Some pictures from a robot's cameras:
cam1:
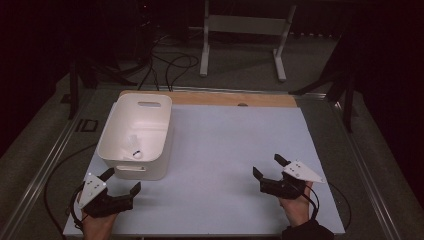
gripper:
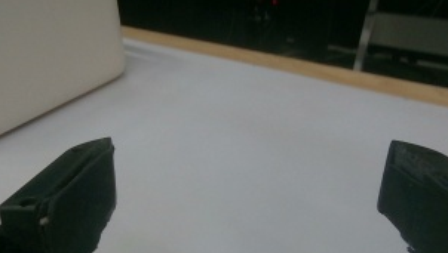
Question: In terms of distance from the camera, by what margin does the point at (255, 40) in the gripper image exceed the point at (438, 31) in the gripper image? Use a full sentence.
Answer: Relative to the point at (438, 31) in the gripper image, the point at (255, 40) in the gripper image is further back by 32.4 centimetres.

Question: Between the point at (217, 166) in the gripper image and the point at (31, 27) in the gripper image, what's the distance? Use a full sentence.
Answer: The distance of the point at (217, 166) in the gripper image from the point at (31, 27) in the gripper image is about 22.5 centimetres.

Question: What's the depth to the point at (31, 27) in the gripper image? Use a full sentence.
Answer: From the lens, the point at (31, 27) in the gripper image is about 31.0 centimetres away.

